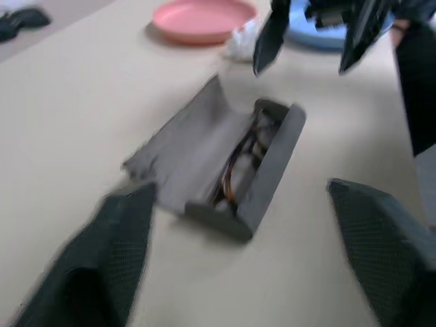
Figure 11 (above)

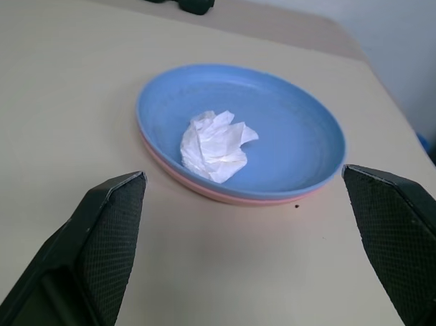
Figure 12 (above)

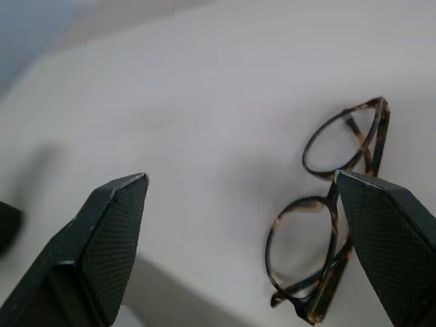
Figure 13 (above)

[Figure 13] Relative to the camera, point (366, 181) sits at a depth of 8 centimeters.
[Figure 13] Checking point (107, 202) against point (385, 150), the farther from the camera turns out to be point (385, 150).
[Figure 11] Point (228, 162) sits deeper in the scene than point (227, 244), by 6 centimeters.
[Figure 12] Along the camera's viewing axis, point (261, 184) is 24 centimeters out.
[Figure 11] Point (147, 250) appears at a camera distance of 9 centimeters.
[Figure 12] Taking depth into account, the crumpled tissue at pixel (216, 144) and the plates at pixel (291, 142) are 9 centimeters apart.
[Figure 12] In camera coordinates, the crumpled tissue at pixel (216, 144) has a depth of 24 centimeters.
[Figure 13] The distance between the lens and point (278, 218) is 17 centimeters.
